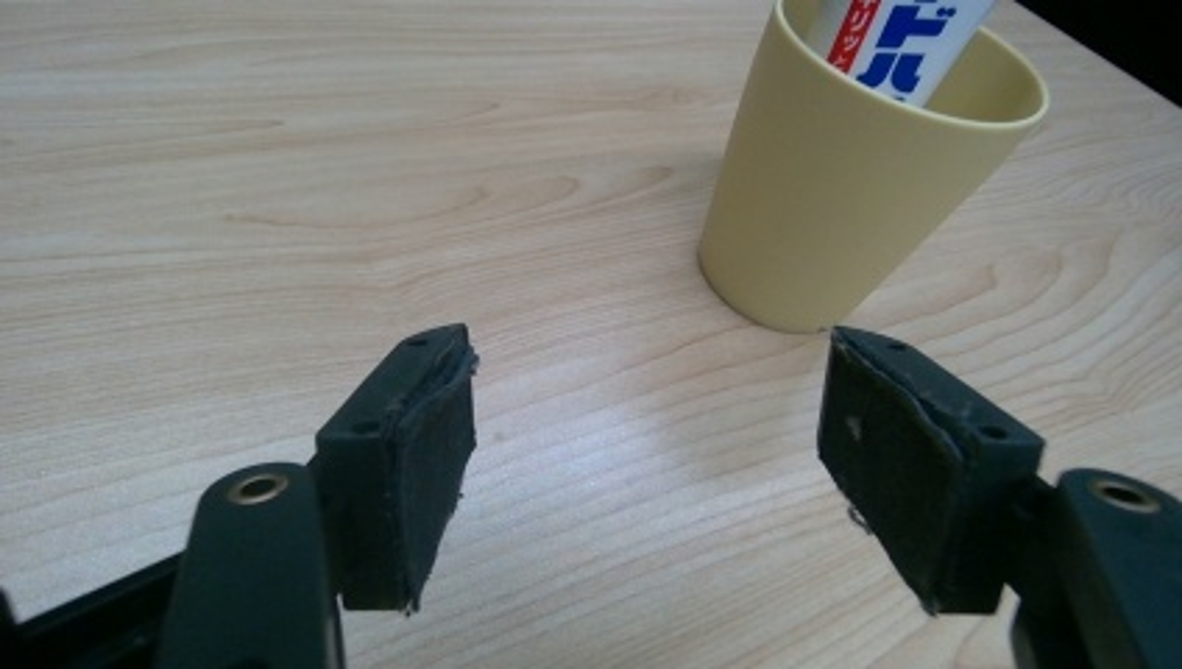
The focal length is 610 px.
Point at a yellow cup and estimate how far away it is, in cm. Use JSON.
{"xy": [851, 165], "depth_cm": 17.3}
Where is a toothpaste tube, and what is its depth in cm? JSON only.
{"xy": [893, 43], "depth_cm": 17.9}
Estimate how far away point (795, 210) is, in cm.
19.5
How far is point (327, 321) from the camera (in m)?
0.203
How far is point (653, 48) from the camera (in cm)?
36.2
